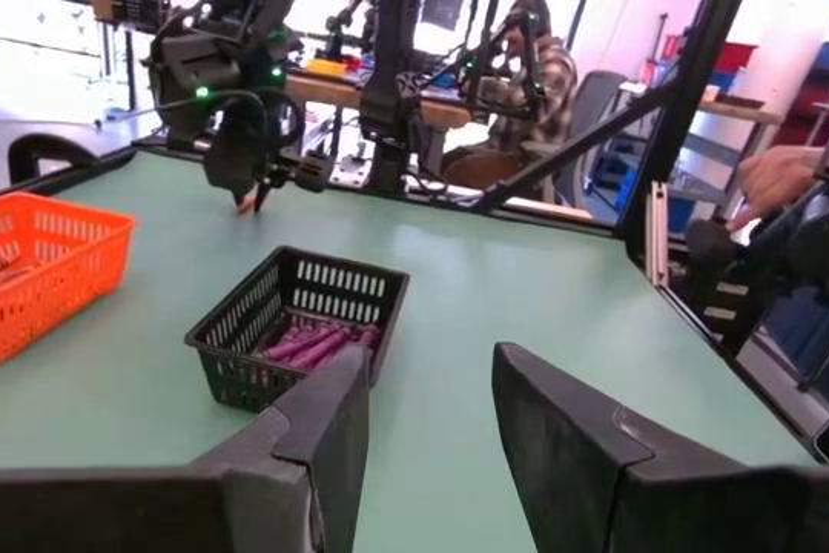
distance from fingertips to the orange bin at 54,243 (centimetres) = 42.9
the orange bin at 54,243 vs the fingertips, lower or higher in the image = higher
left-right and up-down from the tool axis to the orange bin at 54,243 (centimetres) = left by 29.3 / down by 5.8
